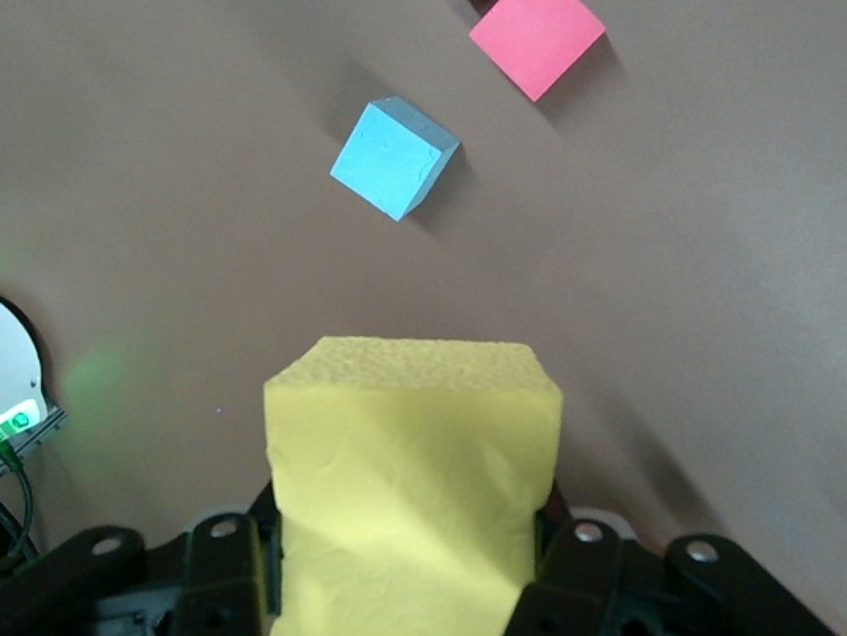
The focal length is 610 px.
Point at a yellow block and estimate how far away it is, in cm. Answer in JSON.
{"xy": [412, 450], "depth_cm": 12.4}
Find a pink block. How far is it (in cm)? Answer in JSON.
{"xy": [538, 29], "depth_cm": 37.1}
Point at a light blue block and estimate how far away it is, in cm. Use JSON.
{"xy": [398, 150], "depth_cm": 41.1}
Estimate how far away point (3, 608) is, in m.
0.092
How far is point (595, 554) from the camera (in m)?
0.107
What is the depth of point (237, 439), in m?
0.602
